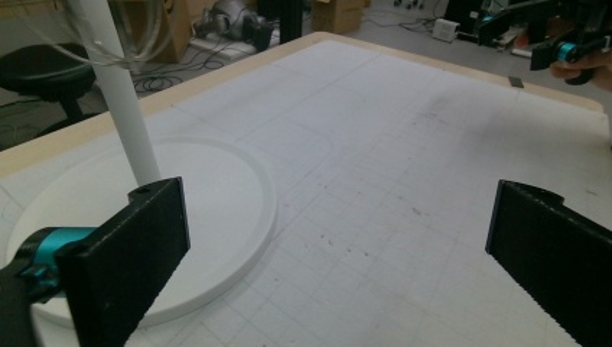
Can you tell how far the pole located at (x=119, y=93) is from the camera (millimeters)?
Approximately 200 millimeters
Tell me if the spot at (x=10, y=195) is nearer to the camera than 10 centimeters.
Nope
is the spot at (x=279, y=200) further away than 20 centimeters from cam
Yep
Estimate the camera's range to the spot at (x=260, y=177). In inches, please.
Approximately 12.0 inches
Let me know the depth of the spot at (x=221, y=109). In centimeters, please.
Approximately 42.5 centimeters
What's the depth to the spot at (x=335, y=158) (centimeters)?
Approximately 35.2 centimeters
